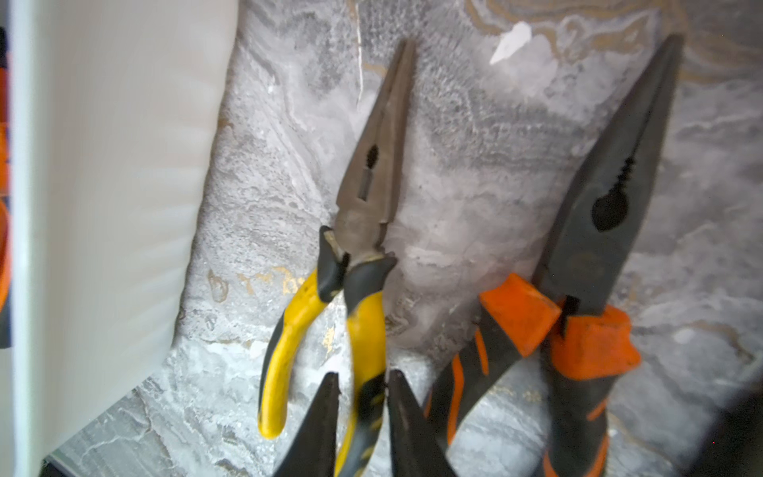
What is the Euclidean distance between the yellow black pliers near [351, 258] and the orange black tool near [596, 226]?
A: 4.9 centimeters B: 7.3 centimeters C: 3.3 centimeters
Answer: B
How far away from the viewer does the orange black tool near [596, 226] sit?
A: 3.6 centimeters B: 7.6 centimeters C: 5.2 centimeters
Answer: B
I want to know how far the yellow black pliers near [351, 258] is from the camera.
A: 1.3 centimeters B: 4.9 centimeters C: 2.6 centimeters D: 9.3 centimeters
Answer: D
